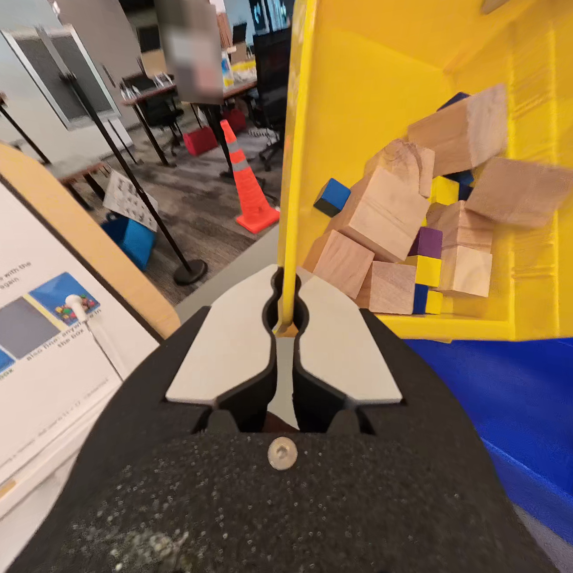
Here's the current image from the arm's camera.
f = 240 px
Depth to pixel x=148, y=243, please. 195.8 cm
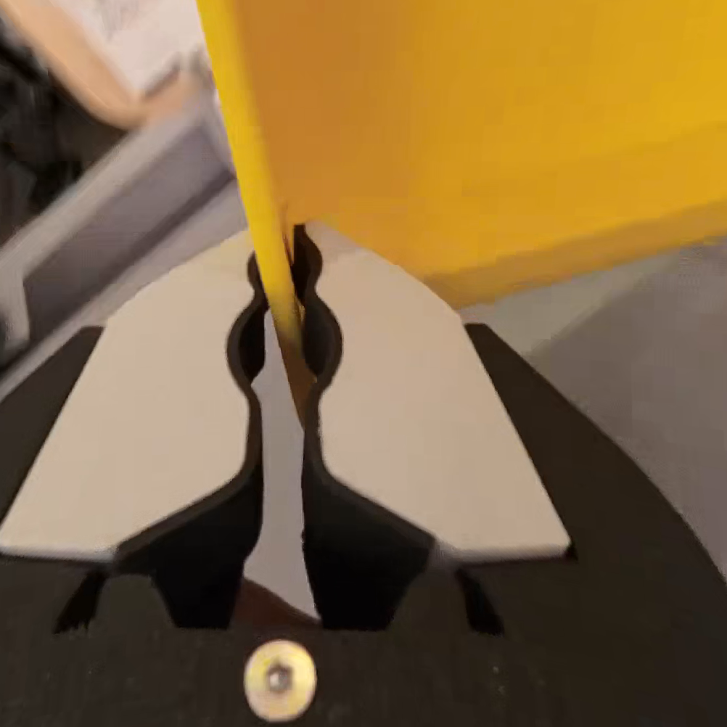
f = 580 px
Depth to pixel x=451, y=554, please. 6.8 cm
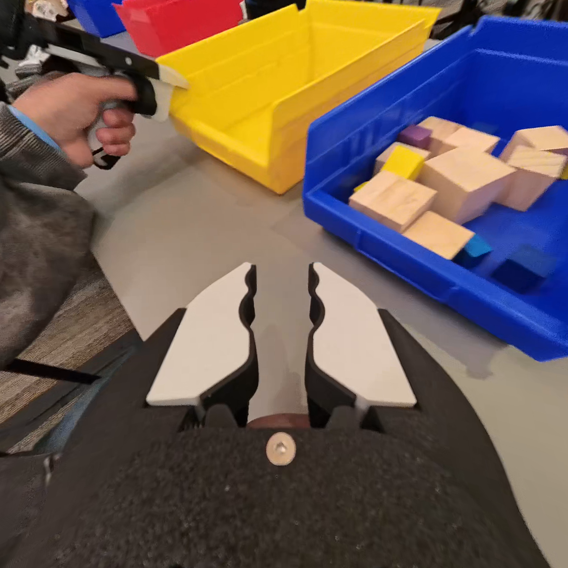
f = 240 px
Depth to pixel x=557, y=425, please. 15.2 cm
